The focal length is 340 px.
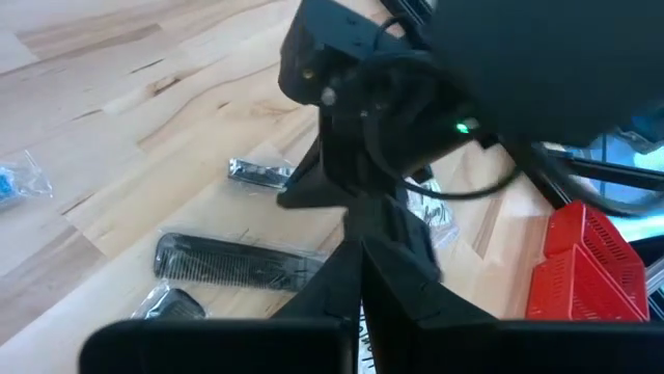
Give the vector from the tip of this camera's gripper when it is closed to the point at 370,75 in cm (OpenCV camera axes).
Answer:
(0.6, -6.8, 3.3)

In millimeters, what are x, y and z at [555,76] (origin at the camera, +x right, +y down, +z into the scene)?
(56, -29, 84)

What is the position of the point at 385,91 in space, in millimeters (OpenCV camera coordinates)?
(23, -44, 151)

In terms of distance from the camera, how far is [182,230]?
0.753 ft

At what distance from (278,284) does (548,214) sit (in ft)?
1.52

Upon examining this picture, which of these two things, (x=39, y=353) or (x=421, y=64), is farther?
(x=39, y=353)

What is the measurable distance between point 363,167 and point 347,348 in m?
0.16

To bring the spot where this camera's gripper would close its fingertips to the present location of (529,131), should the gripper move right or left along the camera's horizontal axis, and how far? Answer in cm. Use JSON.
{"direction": "right", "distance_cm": 4.4}

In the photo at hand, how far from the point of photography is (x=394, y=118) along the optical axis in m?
0.17

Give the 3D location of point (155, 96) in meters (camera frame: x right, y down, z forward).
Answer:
(-0.136, -0.072, 0.254)

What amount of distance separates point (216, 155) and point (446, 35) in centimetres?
21.3

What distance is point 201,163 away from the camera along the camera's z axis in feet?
0.84

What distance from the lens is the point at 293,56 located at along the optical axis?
14.9 cm

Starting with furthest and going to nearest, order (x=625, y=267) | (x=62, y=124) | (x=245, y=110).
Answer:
1. (x=625, y=267)
2. (x=245, y=110)
3. (x=62, y=124)

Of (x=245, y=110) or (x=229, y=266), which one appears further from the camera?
(x=245, y=110)

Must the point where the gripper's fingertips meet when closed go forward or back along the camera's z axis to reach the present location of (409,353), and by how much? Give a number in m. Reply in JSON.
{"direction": "back", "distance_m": 0.048}

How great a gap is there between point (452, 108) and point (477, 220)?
0.954ft

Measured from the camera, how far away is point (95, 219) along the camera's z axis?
20.5 cm

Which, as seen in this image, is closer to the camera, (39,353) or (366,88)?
(366,88)

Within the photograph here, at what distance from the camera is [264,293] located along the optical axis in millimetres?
243

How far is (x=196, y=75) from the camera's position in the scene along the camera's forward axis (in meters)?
0.28

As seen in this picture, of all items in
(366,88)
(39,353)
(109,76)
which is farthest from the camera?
(109,76)

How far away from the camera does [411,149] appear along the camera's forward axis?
7.01 inches

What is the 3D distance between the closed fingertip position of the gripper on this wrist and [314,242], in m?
0.18

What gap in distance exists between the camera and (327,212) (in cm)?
30.0

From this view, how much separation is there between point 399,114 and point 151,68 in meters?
0.21

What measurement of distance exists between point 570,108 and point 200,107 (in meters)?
0.26
